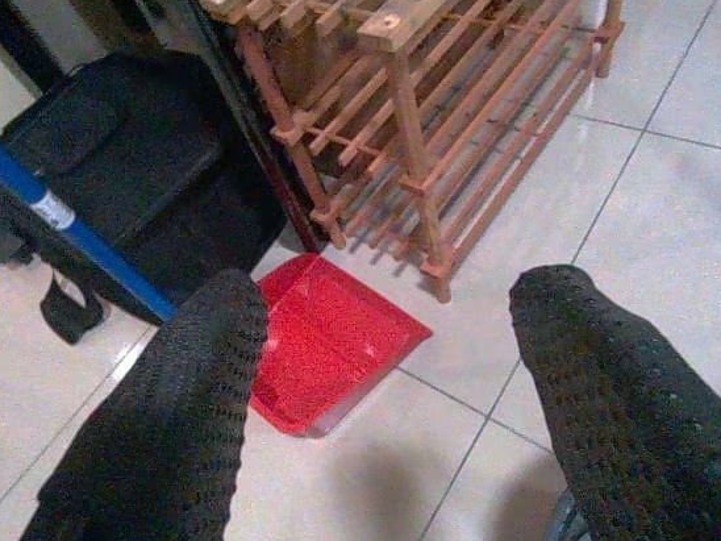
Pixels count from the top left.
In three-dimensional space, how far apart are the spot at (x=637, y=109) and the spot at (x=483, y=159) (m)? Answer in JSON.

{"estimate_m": 0.261}

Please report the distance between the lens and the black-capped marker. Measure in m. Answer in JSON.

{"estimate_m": null}

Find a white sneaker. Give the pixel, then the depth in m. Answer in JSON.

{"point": null, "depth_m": null}

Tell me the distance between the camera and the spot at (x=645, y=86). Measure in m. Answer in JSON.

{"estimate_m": 0.866}

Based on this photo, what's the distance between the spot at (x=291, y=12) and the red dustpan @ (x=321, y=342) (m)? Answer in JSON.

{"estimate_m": 0.427}

